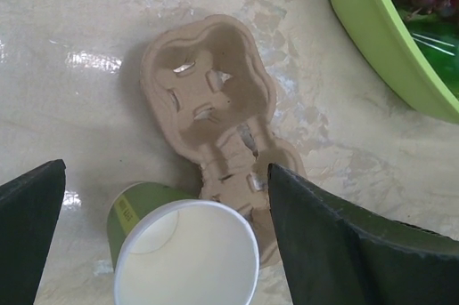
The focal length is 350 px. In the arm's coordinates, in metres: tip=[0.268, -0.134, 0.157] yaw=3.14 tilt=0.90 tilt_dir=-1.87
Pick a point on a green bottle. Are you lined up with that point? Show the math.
Green bottle: pixel (438, 39)
Spot straight below the gripper: (109, 142)
Offset right in the picture ≈ 0.321 m
Offset up in the picture ≈ 0.100 m
Picture right, in the arm's axes = (cos(yaw), sin(yaw)) = (cos(3.14), sin(3.14)) = (-1.000, 0.002)
Picture up, in the arm's axes = (-sin(yaw), cos(yaw)) = (-0.002, -1.000)
Move = offset right × picture right + offset up × picture up = 0.321 × (-1.000, 0.002) + 0.100 × (-0.002, -1.000) = (-0.321, -0.099) m
Goal = tip + move = (0.268, -0.134) + (-0.321, -0.099) = (-0.053, -0.233) m
Length of the move = √((-0.321)² + (-0.099)²) = 0.336 m
Lined up (within 0.02 m)? 0.336 ≥ 0.02, so no
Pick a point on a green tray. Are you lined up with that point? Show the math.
Green tray: pixel (363, 7)
Spot straight below the gripper: (109, 142)
Offset right in the picture ≈ 0.217 m
Offset up in the picture ≈ 0.119 m
Picture right, in the arm's axes = (cos(yaw), sin(yaw)) = (cos(3.14), sin(3.14)) = (-1.000, 0.002)
Picture up, in the arm's axes = (-sin(yaw), cos(yaw)) = (-0.002, -1.000)
Move = offset right × picture right + offset up × picture up = 0.217 × (-1.000, 0.002) + 0.119 × (-0.002, -1.000) = (-0.217, -0.119) m
Goal = tip + move = (0.268, -0.134) + (-0.217, -0.119) = (0.051, -0.253) m
Length of the move = √((-0.217)² + (-0.119)²) = 0.247 m
Lined up (within 0.02 m)? 0.247 ≥ 0.02, so no
